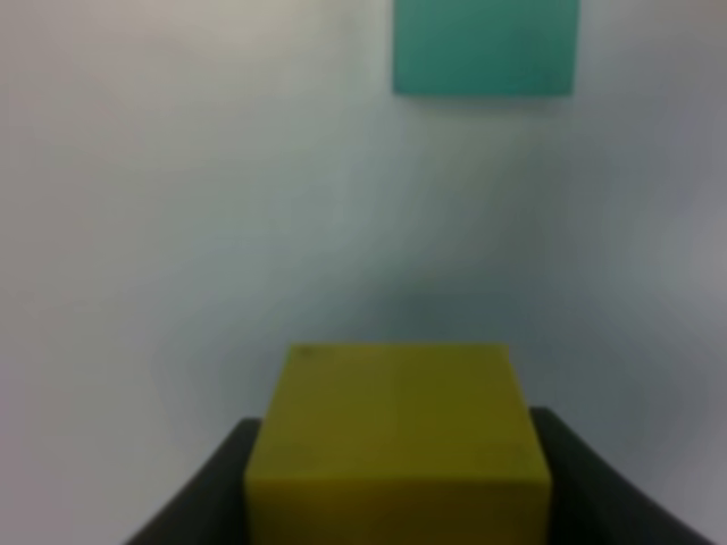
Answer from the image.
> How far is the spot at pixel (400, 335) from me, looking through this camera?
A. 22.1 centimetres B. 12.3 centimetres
A. 22.1 centimetres
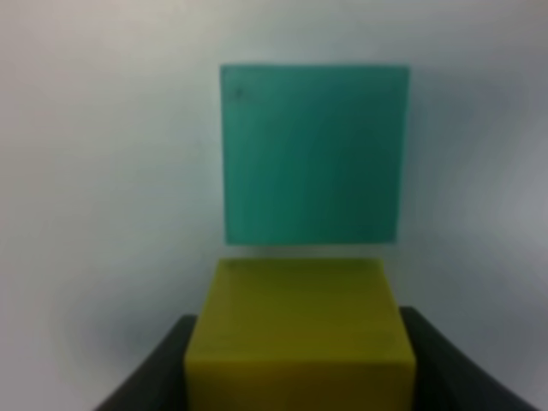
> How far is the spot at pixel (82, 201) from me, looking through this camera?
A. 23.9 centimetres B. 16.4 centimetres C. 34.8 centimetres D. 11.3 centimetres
B. 16.4 centimetres
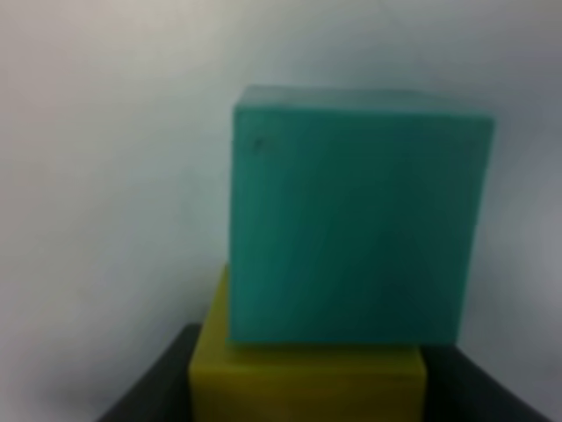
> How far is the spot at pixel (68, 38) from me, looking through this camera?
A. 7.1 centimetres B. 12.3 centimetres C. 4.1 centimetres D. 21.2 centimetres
B. 12.3 centimetres
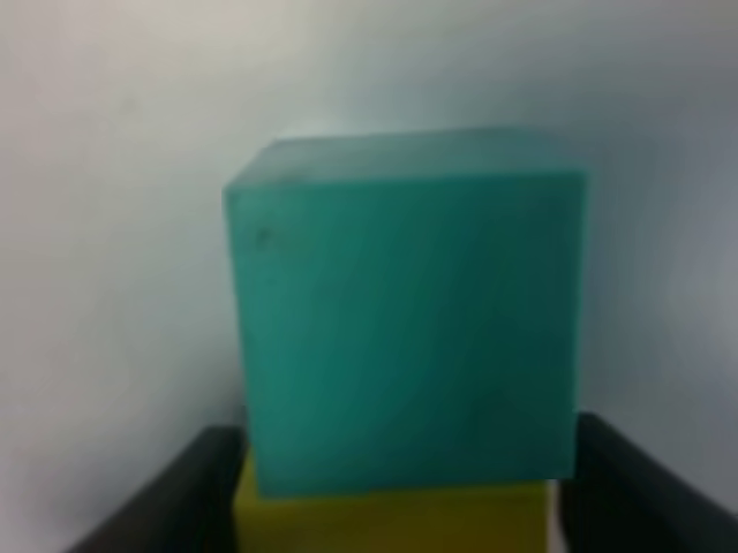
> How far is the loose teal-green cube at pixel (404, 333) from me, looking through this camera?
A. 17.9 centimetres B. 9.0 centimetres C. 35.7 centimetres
B. 9.0 centimetres
